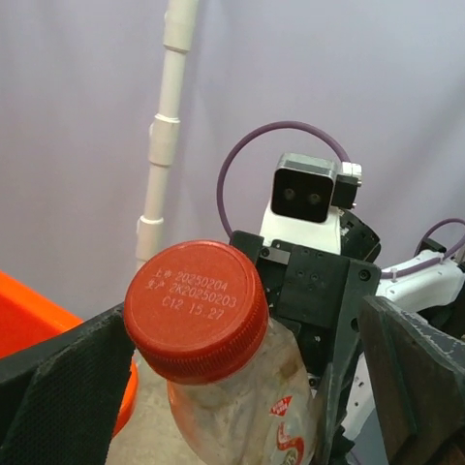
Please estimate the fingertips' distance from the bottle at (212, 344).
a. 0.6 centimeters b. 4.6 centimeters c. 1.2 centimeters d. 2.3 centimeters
b
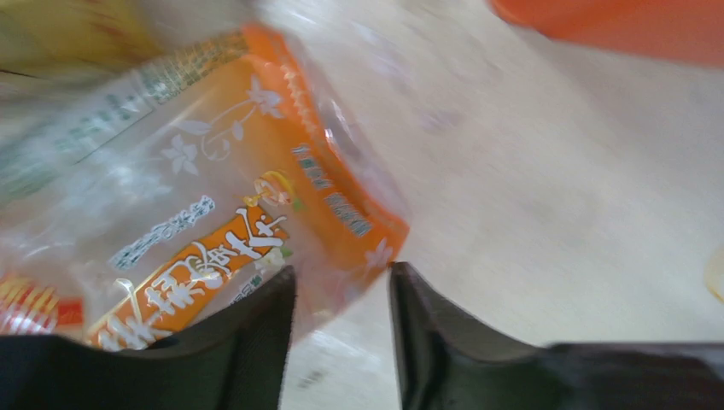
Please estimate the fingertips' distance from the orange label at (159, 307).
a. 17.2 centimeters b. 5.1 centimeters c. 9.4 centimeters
c
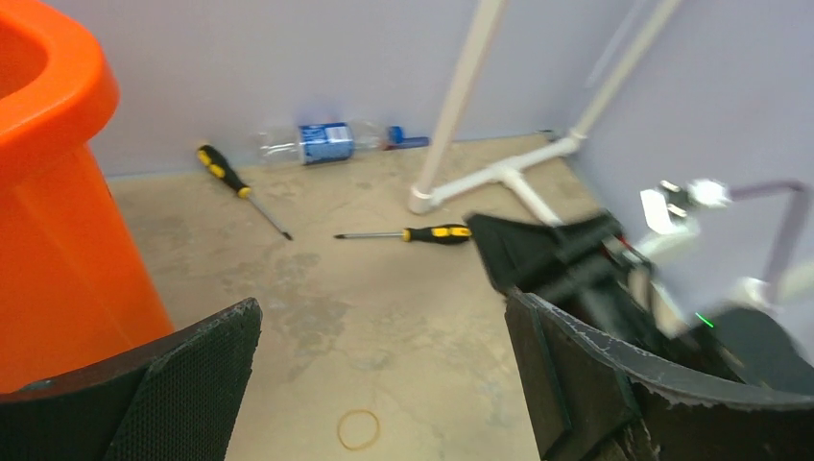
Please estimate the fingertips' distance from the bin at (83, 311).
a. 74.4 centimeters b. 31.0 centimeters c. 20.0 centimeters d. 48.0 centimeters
c
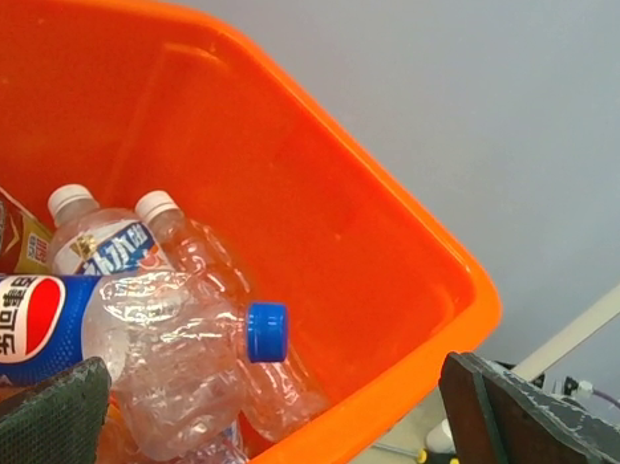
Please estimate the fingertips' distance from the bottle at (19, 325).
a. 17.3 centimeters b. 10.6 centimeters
a
